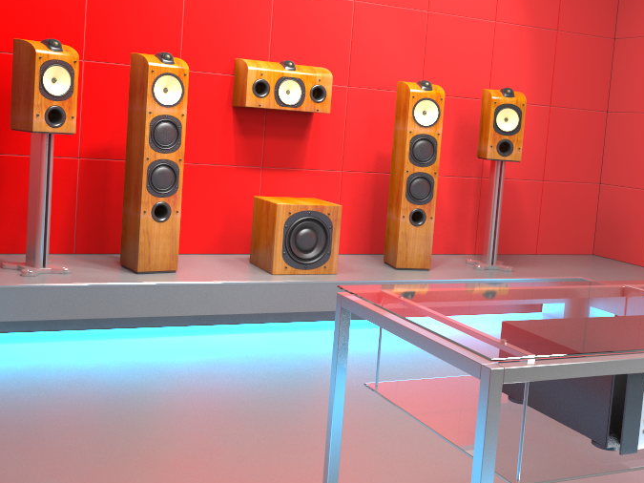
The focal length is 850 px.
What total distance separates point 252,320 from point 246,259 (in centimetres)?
51

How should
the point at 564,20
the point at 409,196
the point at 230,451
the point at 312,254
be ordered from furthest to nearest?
the point at 564,20
the point at 409,196
the point at 312,254
the point at 230,451

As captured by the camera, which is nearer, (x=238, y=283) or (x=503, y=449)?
(x=503, y=449)

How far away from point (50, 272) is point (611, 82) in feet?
12.8

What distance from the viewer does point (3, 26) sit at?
4.14 m

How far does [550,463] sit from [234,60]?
3586mm

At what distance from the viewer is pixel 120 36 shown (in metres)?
4.38

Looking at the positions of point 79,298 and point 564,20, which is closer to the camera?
point 79,298

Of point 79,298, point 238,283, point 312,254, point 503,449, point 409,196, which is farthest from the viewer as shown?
point 409,196

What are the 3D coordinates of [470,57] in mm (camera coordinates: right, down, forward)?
(937, -1155, 5246)

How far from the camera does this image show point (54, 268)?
3.92m

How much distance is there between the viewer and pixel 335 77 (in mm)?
4895

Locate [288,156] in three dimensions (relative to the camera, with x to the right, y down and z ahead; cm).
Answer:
(-19, -49, 485)

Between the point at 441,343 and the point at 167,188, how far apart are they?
283 centimetres

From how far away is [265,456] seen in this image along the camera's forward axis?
103 inches

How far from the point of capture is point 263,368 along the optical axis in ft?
11.6

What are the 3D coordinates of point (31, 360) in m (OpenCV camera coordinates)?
(-1.16, 0.47, 3.43)

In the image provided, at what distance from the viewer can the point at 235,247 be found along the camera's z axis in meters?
4.81

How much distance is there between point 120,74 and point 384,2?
63.7 inches

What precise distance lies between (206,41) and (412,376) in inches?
85.5

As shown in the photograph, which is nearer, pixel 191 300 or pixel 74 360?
pixel 74 360

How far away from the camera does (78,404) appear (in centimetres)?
297

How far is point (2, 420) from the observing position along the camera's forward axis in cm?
278
